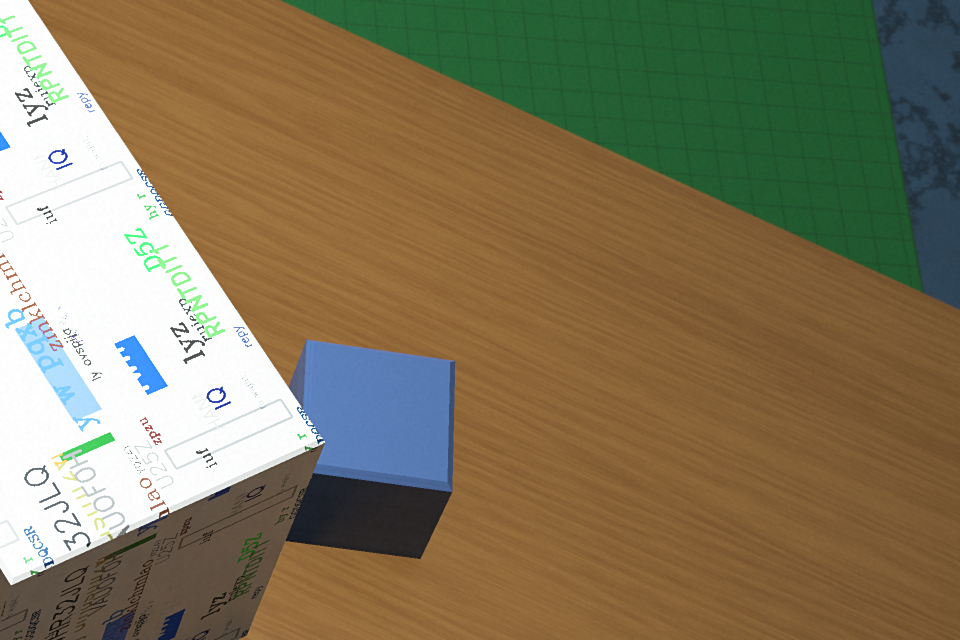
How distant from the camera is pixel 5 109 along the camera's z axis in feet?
2.178

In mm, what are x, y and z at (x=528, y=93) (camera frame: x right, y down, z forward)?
(21, -100, 1591)

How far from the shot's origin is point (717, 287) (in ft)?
2.554

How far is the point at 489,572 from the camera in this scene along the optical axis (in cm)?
72.7

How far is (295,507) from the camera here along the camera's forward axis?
2.171 ft

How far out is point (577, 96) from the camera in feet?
5.240

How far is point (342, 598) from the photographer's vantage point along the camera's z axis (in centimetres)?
71.5

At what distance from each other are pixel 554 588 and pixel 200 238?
10.5cm

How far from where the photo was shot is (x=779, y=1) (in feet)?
5.430

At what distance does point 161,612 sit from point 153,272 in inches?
2.52

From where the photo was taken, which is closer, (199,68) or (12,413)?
(12,413)

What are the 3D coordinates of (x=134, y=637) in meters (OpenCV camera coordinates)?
(-0.064, 0.059, 0.669)

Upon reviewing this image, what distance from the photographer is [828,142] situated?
1.618 metres

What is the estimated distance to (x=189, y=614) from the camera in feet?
2.218

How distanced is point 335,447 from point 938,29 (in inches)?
73.62

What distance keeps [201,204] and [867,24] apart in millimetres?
940

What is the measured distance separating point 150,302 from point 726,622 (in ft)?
0.501

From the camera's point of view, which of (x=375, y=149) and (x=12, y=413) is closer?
(x=12, y=413)

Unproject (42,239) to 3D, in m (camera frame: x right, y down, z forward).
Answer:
(-0.079, -0.015, 0.651)

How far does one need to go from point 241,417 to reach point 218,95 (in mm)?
149

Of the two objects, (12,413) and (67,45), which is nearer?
(12,413)
